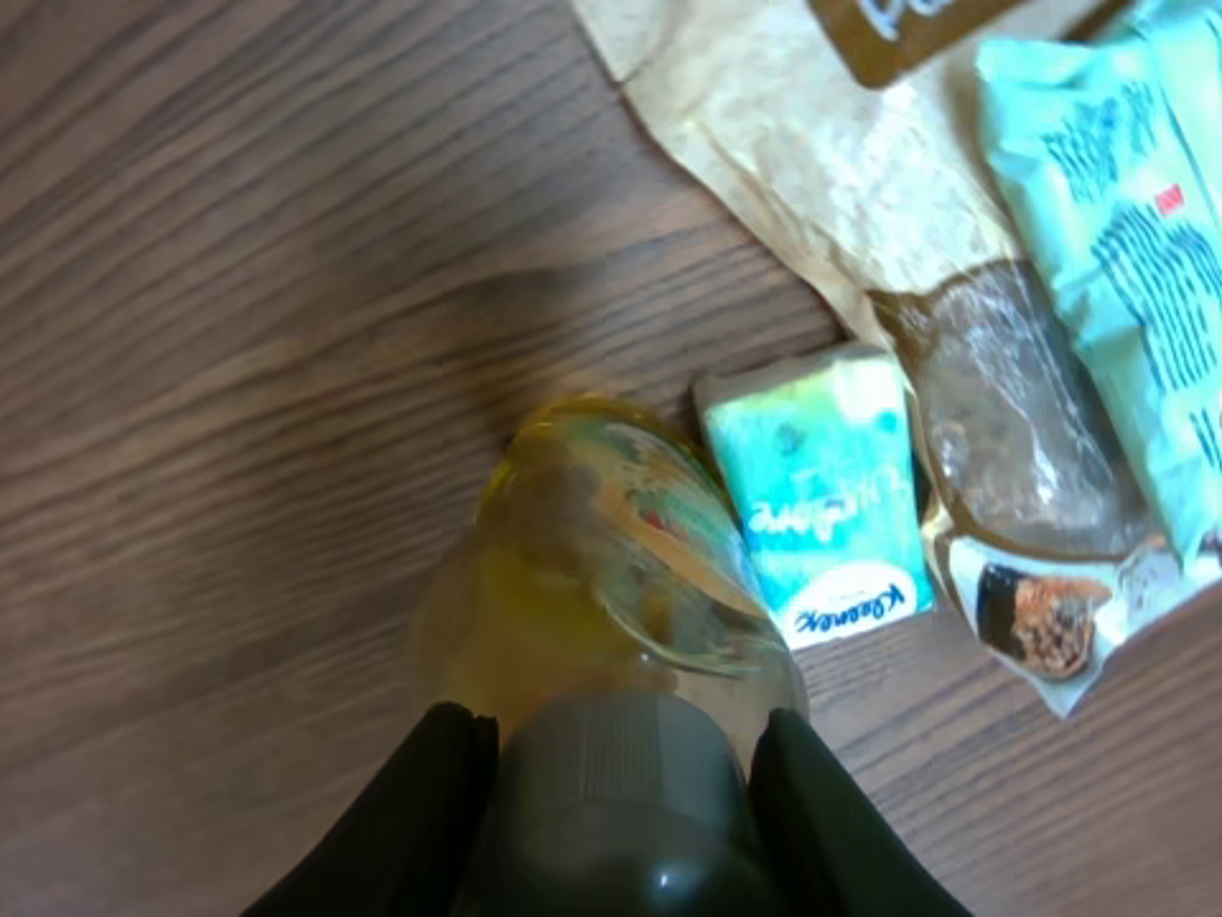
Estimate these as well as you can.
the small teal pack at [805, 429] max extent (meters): 0.074
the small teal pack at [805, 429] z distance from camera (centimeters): 20.2
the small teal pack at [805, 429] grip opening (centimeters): 4.4
